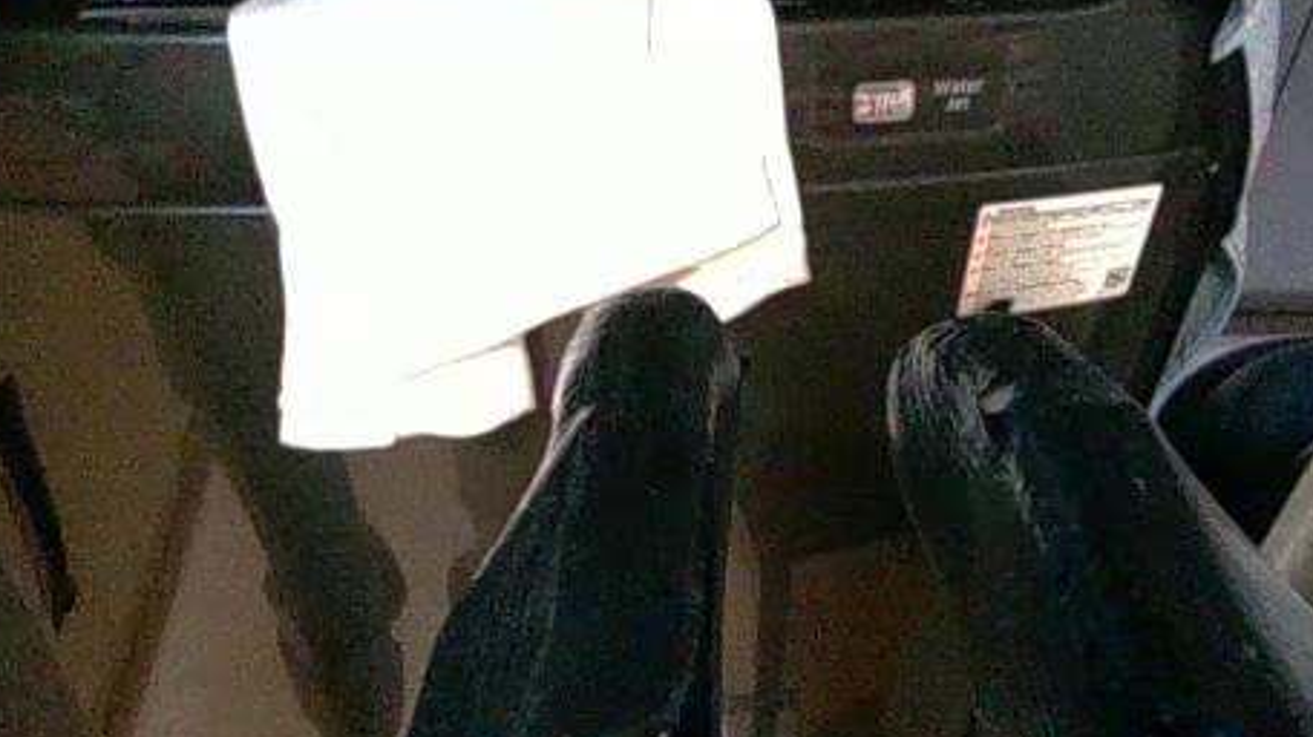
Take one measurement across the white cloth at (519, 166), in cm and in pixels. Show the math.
Real size ≈ 14.9 cm
Opposite edges: (268, 202), (784, 130)
Size in pixels = √((784 − 268)² + (202 − 130)²) = 521 px
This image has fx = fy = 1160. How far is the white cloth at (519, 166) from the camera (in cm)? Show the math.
Depth = focal length × real size ÷ size in pixels = 1160 × 14.9 ÷ 521 = 33.2 cm
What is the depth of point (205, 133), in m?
0.341
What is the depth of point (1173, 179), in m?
0.377
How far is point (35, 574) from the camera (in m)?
0.461
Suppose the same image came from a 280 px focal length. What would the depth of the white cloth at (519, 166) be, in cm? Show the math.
Depth = focal length × real size ÷ size in pixels = 280 × 14.9 ÷ 521 = 8.0 cm
